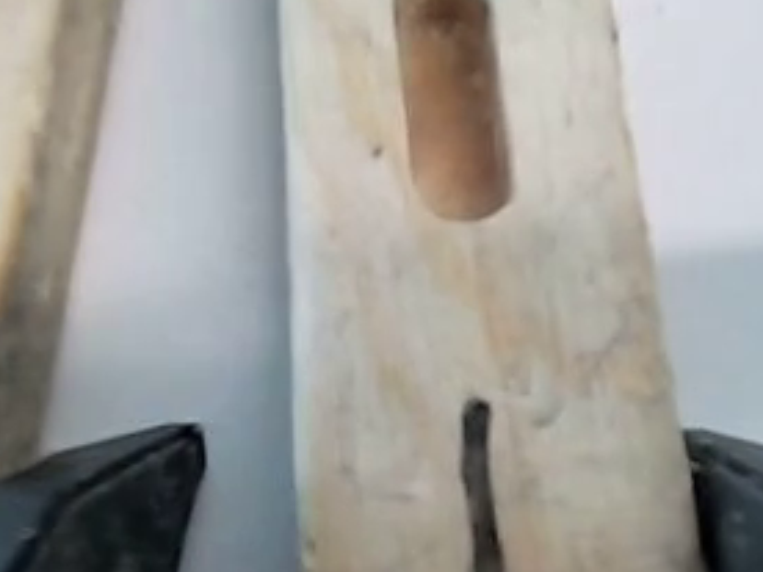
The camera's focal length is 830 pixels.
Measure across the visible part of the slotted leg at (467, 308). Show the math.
Actual size: about 3.8 cm
Endpoints: (293, 314), (652, 302)
Size in the image = sqrt((652 - 293)^2 + (314 - 302)^2) = 359 px
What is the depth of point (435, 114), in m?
0.098
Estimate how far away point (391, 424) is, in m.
0.083
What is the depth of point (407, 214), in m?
0.088
